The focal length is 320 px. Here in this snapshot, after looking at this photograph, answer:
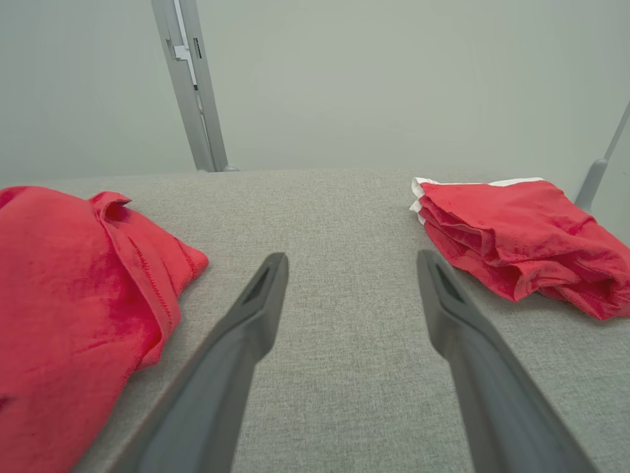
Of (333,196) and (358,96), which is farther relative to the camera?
(358,96)

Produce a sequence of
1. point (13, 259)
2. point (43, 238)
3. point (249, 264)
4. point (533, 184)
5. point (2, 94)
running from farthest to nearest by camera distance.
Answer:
point (2, 94)
point (533, 184)
point (249, 264)
point (43, 238)
point (13, 259)

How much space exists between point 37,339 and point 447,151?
0.803m

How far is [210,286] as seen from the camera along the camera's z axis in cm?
25.0

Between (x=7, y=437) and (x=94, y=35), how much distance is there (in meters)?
0.724

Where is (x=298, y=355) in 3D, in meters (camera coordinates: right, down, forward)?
(-0.010, 0.074, 0.202)

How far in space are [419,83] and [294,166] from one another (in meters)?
0.336

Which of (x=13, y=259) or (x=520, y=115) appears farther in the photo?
(x=520, y=115)

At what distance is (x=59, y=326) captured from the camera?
16.6 cm

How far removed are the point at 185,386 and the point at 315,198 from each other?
30.9 cm

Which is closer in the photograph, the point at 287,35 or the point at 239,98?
the point at 287,35

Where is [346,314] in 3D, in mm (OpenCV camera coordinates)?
(22, 55, 225)

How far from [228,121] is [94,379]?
25.70 inches

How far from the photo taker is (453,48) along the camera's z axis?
636 millimetres

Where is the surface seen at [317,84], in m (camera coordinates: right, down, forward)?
(0.006, -0.320, 0.676)

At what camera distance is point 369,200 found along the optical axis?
0.356 m

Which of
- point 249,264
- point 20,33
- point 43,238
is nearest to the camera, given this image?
point 43,238

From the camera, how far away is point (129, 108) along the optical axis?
69.1 cm

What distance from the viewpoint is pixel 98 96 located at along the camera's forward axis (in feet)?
2.217

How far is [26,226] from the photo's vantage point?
0.194 metres

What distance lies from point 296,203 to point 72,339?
0.230m

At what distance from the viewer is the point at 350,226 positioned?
0.311 meters

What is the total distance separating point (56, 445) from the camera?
0.471ft
